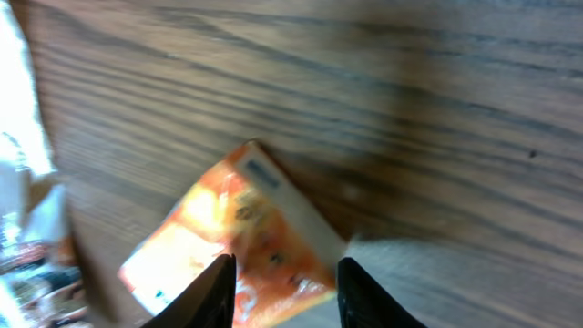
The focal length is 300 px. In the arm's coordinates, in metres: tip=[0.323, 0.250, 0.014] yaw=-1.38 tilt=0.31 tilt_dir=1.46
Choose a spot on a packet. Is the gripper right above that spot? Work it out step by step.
Packet: pixel (243, 215)
Where the gripper would land: (288, 271)
Offset right in the image ≈ -0.015 m
Offset up in the image ≈ 0.018 m
Image right, in the arm's axes = (cos(yaw), sin(yaw)) = (cos(-1.38), sin(-1.38)) = (0.190, -0.982)
Image up, in the arm's axes = (-sin(yaw), cos(yaw)) = (0.982, 0.190)
Move = offset right × image right + offset up × image up = -0.015 × (0.190, -0.982) + 0.018 × (0.982, 0.190) = (0.015, 0.018) m
New position = tip + move = (0.323, 0.250) + (0.015, 0.018) = (0.338, 0.268) m
Length of the move = √(0.015² + 0.018²) = 0.023 m
Lined up (within 0.02 m)? 0.023 ≥ 0.02, so no
